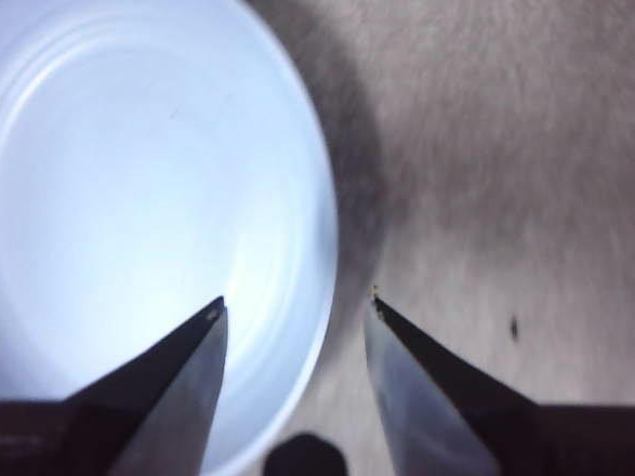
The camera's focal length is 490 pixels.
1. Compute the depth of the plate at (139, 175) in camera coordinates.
About 7.8 inches.
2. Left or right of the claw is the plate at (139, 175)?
Left.
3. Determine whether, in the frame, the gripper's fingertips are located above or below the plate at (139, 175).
Below.
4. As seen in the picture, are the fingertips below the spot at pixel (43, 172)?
Yes.
